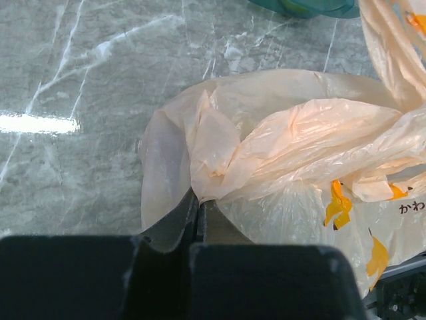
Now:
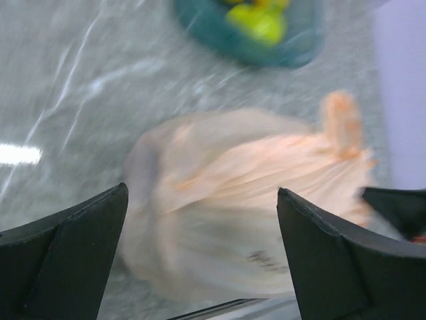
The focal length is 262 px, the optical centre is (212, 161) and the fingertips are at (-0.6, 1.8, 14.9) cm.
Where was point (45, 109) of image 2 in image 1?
[43, 79]
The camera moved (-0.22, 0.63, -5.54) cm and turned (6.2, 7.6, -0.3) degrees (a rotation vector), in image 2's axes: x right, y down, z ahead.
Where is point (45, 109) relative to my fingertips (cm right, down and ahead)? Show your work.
Same point in image 1: (43, 79)
Lens distortion: small
Corrected for the turn = (43, 79) rotated by (-6.2, -7.6, 0.3) degrees = (-5, 102)
Disparity in x = -5 - 45 = -50 px
Pixels from centre = -5 - 212 = -217 px
Depth = (focal length * move right - pixels from centre * move ahead) / disparity = (262 * (-0.22) - (-217) * (-5.54)) / (-50) = (-57.64 - 1202.18) / (-50) = -1259.82 / (-50) = 25.2 cm
Right of the camera: about -16.3 cm
Down from the camera: about -5.1 cm
Offset = (right, down, depth) - fingertips = (-16.3, -5.1, 25.2) - (-0.6, 1.8, 14.9) = (-15.7, -6.9, 10.3) cm
Is that point where the fingertips would close? no
